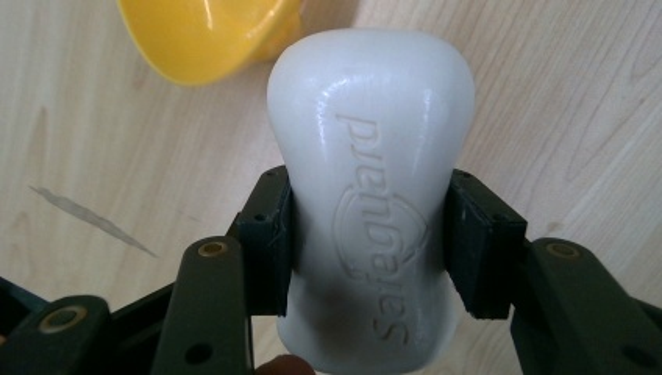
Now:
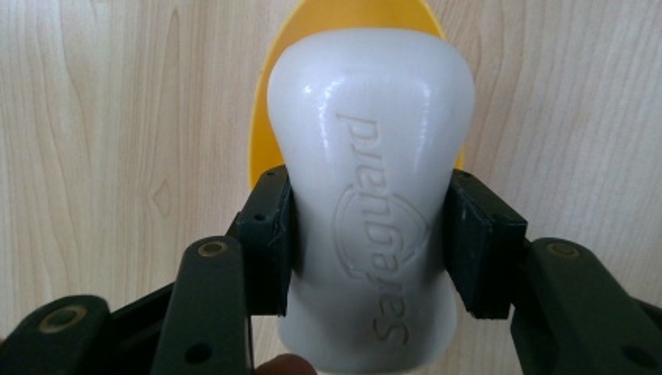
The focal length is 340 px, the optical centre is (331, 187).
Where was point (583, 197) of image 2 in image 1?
[479, 54]
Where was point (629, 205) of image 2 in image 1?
[521, 71]
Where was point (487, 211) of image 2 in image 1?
on the gripper
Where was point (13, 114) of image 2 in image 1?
out of view
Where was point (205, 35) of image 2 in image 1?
out of view
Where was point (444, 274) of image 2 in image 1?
on the gripper
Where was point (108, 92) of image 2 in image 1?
out of view
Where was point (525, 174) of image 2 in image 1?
[428, 15]
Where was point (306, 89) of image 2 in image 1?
moved
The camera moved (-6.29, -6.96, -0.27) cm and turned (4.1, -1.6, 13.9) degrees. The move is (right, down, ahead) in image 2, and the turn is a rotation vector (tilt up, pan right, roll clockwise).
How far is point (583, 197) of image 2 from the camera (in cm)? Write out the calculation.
In image 1: (479, 54)
Lens distortion: small
Without the rotation = (479, 54) rotated by (-4.1, 1.6, -13.9) degrees = (453, 48)
Shift in y = 48 − 197 = -149 px
Pixels from centre = 48 − 187 = -139 px
Depth = (focal length × move down − pixels from centre × move ahead) / shift = (340 × (-6.96) − (-139) × (-0.27)) / (-149) = (-2366.4 − 37.53) / (-149) = -2403.93 / (-149) = 16.1 cm
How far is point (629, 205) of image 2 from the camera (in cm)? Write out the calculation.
In image 1: (521, 71)
Lens distortion: small
Without the rotation = (521, 71) rotated by (-4.1, 1.6, -13.9) degrees = (498, 53)
Shift in y = 53 − 205 = -152 px
Pixels from centre = 53 − 187 = -134 px
Depth = (focal length × move down − pixels from centre × move ahead) / shift = (340 × (-6.96) − (-134) × (-0.27)) / (-152) = (-2366.4 − 36.18) / (-152) = -2402.58 / (-152) = 15.8 cm
